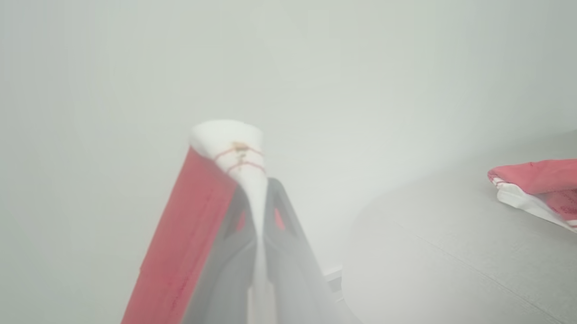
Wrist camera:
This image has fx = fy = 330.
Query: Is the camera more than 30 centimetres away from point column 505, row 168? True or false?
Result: true
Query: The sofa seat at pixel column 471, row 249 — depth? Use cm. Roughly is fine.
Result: around 45 centimetres
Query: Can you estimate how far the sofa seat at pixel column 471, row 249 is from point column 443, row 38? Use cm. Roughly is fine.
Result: around 49 centimetres
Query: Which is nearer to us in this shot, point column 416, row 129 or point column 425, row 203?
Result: point column 425, row 203
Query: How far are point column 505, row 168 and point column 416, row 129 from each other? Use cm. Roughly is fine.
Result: around 27 centimetres
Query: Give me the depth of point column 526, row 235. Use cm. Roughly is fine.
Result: around 44 centimetres
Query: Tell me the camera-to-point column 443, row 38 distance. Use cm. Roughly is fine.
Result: around 72 centimetres
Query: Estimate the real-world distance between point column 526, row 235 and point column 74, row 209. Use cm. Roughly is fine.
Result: around 66 centimetres
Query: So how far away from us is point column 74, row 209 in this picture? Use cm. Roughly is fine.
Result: around 49 centimetres
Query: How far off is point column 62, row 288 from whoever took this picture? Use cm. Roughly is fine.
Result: around 52 centimetres
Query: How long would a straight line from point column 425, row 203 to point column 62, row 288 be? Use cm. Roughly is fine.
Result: around 63 centimetres
